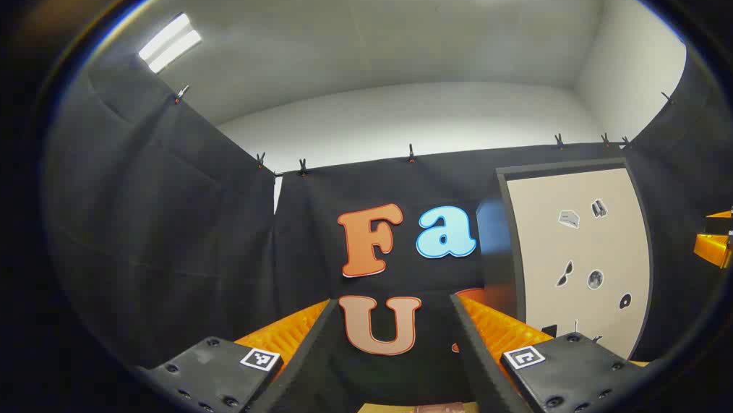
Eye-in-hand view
[INFO] measured depth of the spot at pixel <377, 111>: 182 cm
[INFO] more distant of the spot at pixel <239, 87> / the spot at pixel <463, 269>: the spot at pixel <239, 87>
[INFO] excess range of the spot at pixel <382, 137> relative to the spot at pixel <362, 297>: 93 cm
[INFO] the spot at pixel <572, 273> vs the spot at pixel <407, 42> closest: the spot at pixel <572, 273>
[INFO] distance between the spot at pixel <382, 137> and the spot at pixel <572, 273>: 165 cm
[INFO] the spot at pixel <463, 269> to the spot at pixel <239, 87> dist: 257 cm
